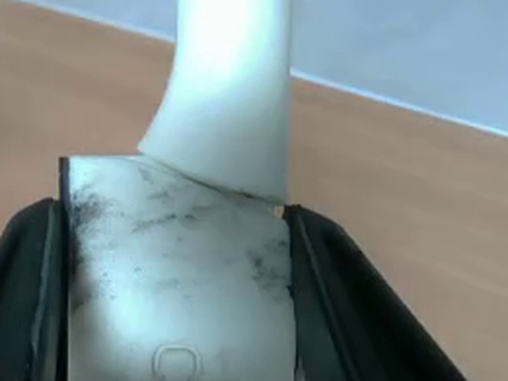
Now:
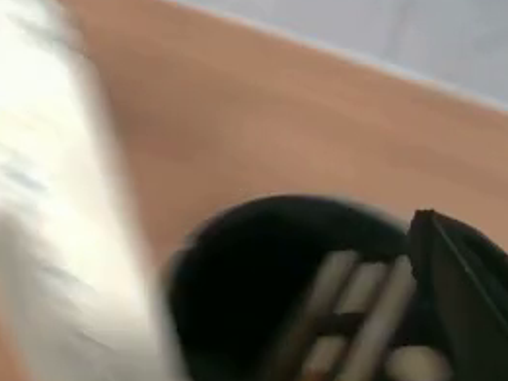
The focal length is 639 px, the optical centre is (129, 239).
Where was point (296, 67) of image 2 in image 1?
hidden
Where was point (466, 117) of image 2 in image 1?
[369, 119]
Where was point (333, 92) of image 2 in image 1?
hidden
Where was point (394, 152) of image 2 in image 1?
[301, 159]
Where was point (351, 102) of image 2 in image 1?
hidden
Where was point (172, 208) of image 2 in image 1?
hidden
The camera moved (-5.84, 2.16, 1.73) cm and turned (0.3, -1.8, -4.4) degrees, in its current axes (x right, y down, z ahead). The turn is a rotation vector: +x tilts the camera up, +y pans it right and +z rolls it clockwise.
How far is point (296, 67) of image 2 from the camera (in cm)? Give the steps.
Same point in image 1: hidden, so can't triangulate
Depth by eye ≈ 72.2 cm
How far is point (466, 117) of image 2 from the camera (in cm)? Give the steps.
Same point in image 1: (369, 119)
Lens distortion: small
Without the rotation = (369, 119) rotated by (-0.3, 1.8, 4.4) degrees = (400, 141)
Shift in x = 400 - 466 = -66 px
Pixels from centre = 400 - 129 = 271 px
Depth = (focal length · move right - pixels from centre · move ahead) / shift = (639 · (-5.84) - 271 · 1.73) / (-66) = (-3731.76 - 468.83) / (-66) = -4200.59 / (-66) = 63.6 cm
